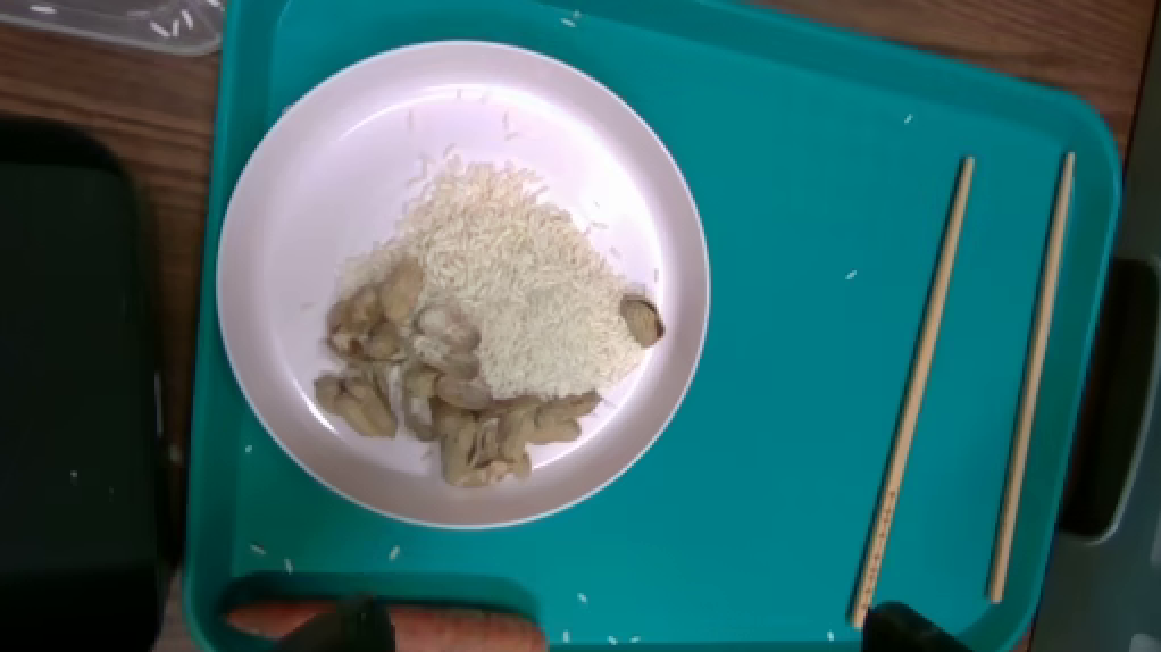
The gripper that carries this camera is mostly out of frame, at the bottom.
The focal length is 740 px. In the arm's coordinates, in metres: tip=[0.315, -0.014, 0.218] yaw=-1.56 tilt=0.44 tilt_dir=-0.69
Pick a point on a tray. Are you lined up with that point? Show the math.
Tray: pixel (685, 580)
Spot straight below the gripper: (475, 391)
Error right in the image ≈ 0.098 m
Error up in the image ≈ -0.097 m
Image right, in the arm's axes = (cos(yaw), sin(yaw)) = (cos(-1.56), sin(-1.56)) = (0.011, -1.000)
Image up, in the arm's axes = (-sin(yaw), cos(yaw)) = (1.000, 0.011)
Move = error right × image right + error up × image up = 0.098 × (0.011, -1.000) + (-0.097) × (1.000, 0.011) = (-0.096, -0.099) m
New position = tip + move = (0.315, -0.014) + (-0.096, -0.099) = (0.219, -0.113) m
Length of the move = √((-0.096)² + (-0.099)²) = 0.138 m
Lined up (within 0.02 m)? 0.138 ≥ 0.02, so no
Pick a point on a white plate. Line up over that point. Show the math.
White plate: pixel (473, 98)
Spot straight below the gripper: (475, 391)
Error right in the image ≈ 0.001 m
Error up in the image ≈ 0.112 m
Image right, in the arm's axes = (cos(yaw), sin(yaw)) = (cos(-1.56), sin(-1.56)) = (0.011, -1.000)
Image up, in the arm's axes = (-sin(yaw), cos(yaw)) = (1.000, 0.011)
Move = error right × image right + error up × image up = 0.001 × (0.011, -1.000) + 0.112 × (1.000, 0.011) = (0.112, 0.000) m
New position = tip + move = (0.315, -0.014) + (0.112, 0.000) = (0.427, -0.014) m
Length of the move = √(0.112² + 0.000²) = 0.112 m
Lined up before moving (within 0.02 m)? 0.112 ≥ 0.02, so no
